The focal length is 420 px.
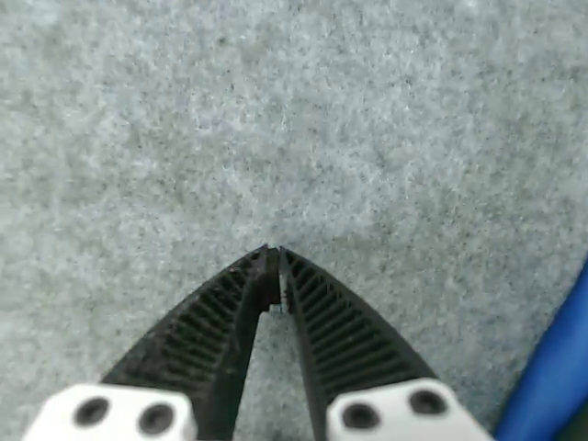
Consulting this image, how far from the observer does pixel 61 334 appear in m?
0.129

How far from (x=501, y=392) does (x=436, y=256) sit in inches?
2.10

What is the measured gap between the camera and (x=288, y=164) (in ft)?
0.449

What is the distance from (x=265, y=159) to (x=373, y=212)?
1.58 inches

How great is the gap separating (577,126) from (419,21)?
0.068m

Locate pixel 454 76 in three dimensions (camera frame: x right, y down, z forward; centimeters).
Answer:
(5.6, -4.7, 14.3)

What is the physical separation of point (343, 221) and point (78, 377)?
3.81 inches

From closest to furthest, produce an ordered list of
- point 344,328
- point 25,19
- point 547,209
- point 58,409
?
1. point 58,409
2. point 344,328
3. point 25,19
4. point 547,209

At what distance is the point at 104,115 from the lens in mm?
130

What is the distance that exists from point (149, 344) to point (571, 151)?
151 mm

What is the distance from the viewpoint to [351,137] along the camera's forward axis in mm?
139

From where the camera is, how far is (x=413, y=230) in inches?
5.59

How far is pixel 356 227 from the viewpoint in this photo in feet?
0.458

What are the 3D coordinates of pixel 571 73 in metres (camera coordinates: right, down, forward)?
(0.100, -0.050, 0.147)

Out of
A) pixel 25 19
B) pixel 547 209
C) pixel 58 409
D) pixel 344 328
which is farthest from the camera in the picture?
pixel 547 209

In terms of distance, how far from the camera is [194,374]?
86 millimetres

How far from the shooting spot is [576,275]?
0.489 ft

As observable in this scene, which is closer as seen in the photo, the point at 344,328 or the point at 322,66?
the point at 344,328

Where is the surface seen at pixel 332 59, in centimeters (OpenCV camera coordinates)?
(1.4, -5.1, 13.8)

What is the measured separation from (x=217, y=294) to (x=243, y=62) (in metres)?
0.075

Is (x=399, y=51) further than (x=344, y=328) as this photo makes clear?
Yes

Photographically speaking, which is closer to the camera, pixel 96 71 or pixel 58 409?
pixel 58 409

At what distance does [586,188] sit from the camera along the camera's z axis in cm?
14.9
